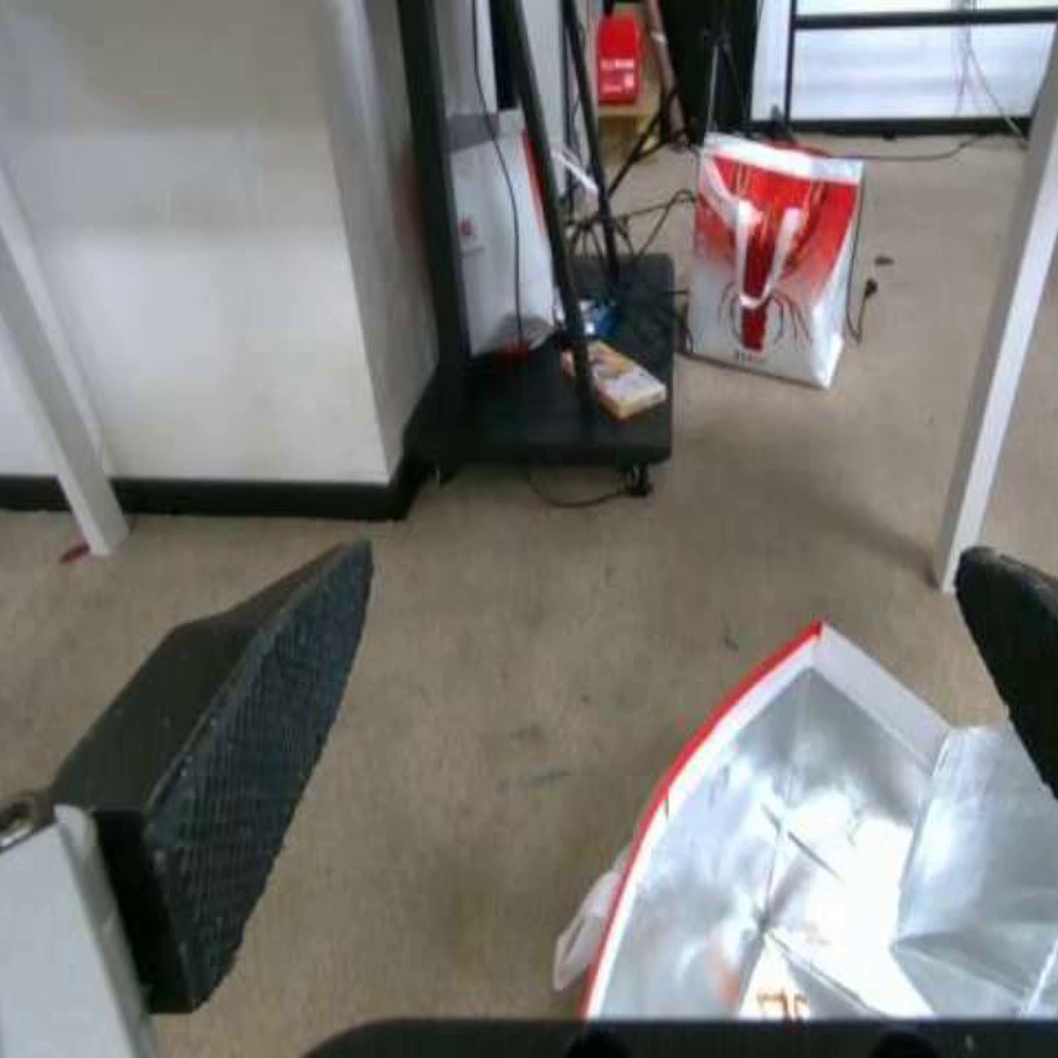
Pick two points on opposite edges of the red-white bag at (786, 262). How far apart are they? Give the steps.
Real span ≈ 27.3 cm
Opposite edges: (694, 252), (849, 269)
Span in the image = √((849 − 694)² + (269 − 252)²) = 156 px
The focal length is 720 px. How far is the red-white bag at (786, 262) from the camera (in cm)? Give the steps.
Depth = focal length × real span ÷ span in the image = 720 × 27.3 ÷ 156 = 126.0 cm
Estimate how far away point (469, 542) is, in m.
1.02
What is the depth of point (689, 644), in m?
0.88
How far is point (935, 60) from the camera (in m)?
2.53
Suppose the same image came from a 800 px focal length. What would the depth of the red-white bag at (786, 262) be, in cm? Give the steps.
Depth = focal length × real span ÷ span in the image = 800 × 27.3 ÷ 156 = 140.0 cm
